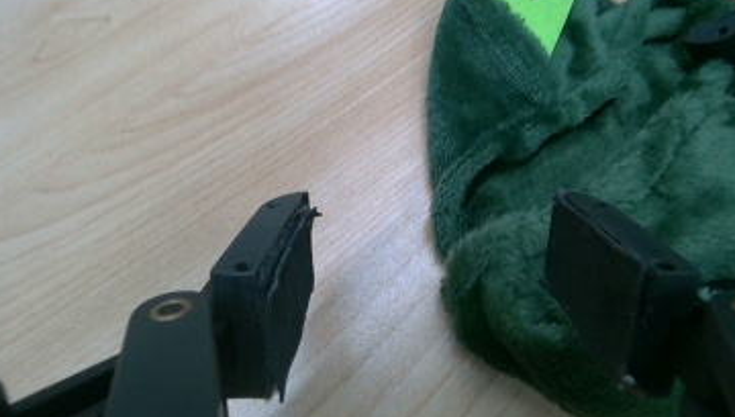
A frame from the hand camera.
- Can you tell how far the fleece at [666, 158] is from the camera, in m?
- 0.110 metres.
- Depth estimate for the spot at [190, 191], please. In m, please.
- 0.146 metres.
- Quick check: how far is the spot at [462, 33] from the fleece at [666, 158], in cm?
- 7.3 centimetres.
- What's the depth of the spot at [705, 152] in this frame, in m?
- 0.109 metres.
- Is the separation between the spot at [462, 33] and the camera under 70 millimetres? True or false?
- False.
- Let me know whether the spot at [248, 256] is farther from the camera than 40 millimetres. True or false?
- True.
